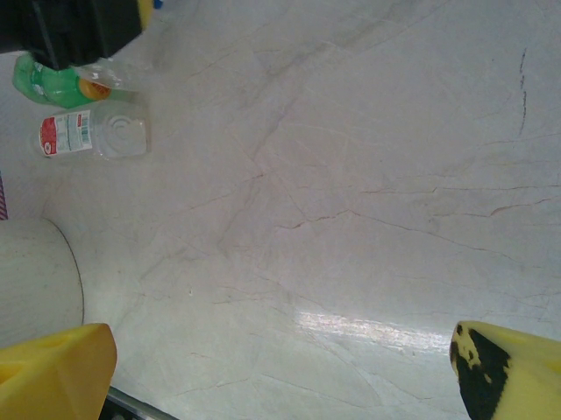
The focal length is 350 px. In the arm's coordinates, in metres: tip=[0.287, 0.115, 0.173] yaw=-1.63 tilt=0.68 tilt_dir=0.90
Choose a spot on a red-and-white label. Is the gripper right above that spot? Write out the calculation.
Red-and-white label: pixel (65, 133)
Where the gripper would land: (416, 244)
Error right in the picture ≈ -0.340 m
Error up in the picture ≈ 0.095 m
Picture right, in the arm's axes = (cos(yaw), sin(yaw)) = (cos(-1.63), sin(-1.63)) = (-0.059, -0.998)
Picture up, in the arm's axes = (-sin(yaw), cos(yaw)) = (0.998, -0.059)
Move = error right · picture right + error up · picture up = -0.340 · (-0.059, -0.998) + 0.095 · (0.998, -0.059) = (0.115, 0.334) m
New position = tip + move = (0.287, 0.115) + (0.115, 0.334) = (0.402, 0.449) m
Length of the move = √(0.115² + 0.334²) = 0.353 m
Lined up (within 0.02 m)? 0.353 ≥ 0.02, so no
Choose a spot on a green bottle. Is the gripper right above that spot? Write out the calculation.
Green bottle: pixel (44, 85)
Where the gripper would land: (416, 244)
Error right in the picture ≈ -0.381 m
Error up in the picture ≈ 0.152 m
Picture right, in the arm's axes = (cos(yaw), sin(yaw)) = (cos(-1.63), sin(-1.63)) = (-0.059, -0.998)
Picture up, in the arm's axes = (-sin(yaw), cos(yaw)) = (0.998, -0.059)
Move = error right · picture right + error up · picture up = -0.381 · (-0.059, -0.998) + 0.152 · (0.998, -0.059) = (0.174, 0.371) m
New position = tip + move = (0.287, 0.115) + (0.174, 0.371) = (0.461, 0.486) m
Length of the move = √(0.174² + 0.371²) = 0.410 m
Lined up (within 0.02 m)? 0.410 ≥ 0.02, so no
